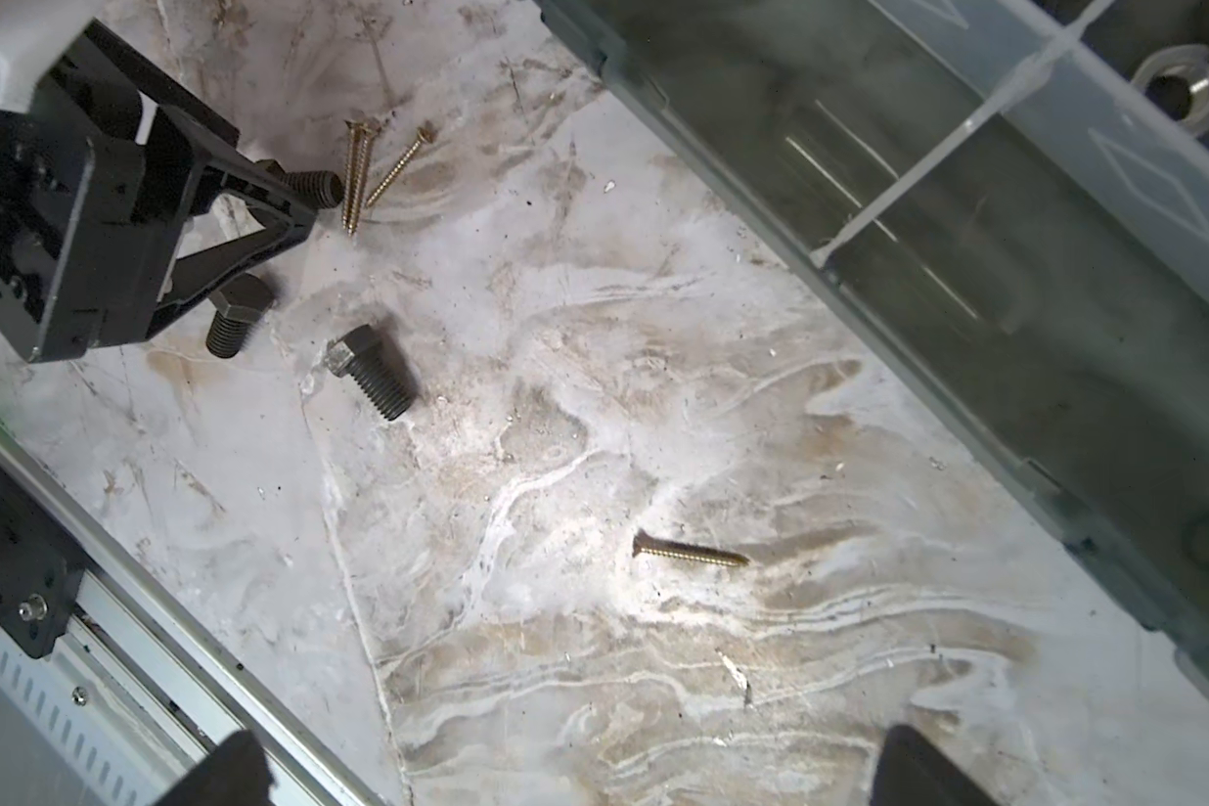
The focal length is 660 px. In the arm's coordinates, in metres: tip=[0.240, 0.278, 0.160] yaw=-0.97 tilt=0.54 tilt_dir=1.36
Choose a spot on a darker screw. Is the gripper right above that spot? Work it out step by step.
Darker screw: at (355, 354)
Going straight down, the gripper lands at: (724, 510)
Gap right in the image ≈ -0.134 m
Gap up in the image ≈ 0.048 m
Image right, in the arm's axes = (cos(yaw), sin(yaw)) = (cos(-0.97), sin(-0.97)) = (0.565, -0.825)
Image up, in the arm's axes = (-sin(yaw), cos(yaw)) = (0.825, 0.565)
Move = gap right × image right + gap up × image up = -0.134 × (0.565, -0.825) + 0.048 × (0.825, 0.565) = (-0.036, 0.138) m
New position = tip + move = (0.240, 0.278) + (-0.036, 0.138) = (0.204, 0.416) m
Distance to move = √((-0.036)² + 0.138²) = 0.143 m
Lined up (within 0.02 m)? 0.143 ≥ 0.02, so no
